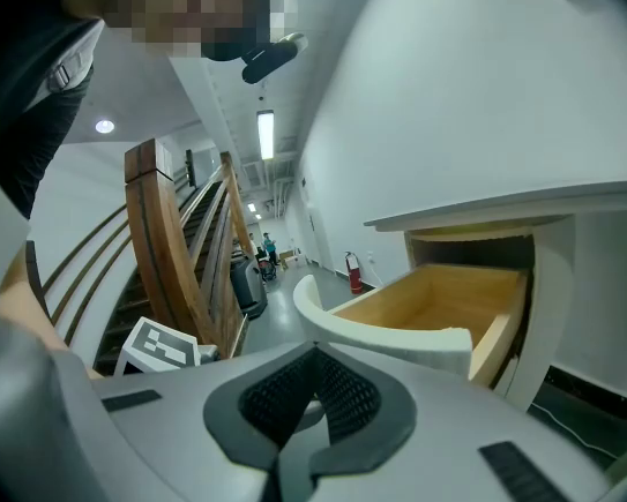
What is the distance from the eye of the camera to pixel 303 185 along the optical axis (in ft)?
10.964

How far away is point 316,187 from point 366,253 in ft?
4.689

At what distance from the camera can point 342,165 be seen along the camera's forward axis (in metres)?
1.641

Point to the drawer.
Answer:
(439, 296)

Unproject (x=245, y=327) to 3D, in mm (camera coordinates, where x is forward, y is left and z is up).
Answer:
(1598, 688, -754)

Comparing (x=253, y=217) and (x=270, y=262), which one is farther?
(x=253, y=217)

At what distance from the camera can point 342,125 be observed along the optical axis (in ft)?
4.576

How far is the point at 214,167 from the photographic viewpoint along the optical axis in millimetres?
5808

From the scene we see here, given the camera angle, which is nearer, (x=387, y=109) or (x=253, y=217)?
(x=387, y=109)

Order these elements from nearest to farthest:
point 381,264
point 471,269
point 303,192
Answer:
point 471,269, point 381,264, point 303,192

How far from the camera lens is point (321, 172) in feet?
7.393

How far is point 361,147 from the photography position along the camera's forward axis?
4.066ft

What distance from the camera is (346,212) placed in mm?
1872

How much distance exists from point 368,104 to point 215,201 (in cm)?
141.4

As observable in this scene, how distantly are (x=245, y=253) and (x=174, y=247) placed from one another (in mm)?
1647

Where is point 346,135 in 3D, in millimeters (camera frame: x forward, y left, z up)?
(1390, -287, 1033)

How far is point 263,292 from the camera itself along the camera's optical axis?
7.378 feet

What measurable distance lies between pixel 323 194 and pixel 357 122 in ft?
4.064
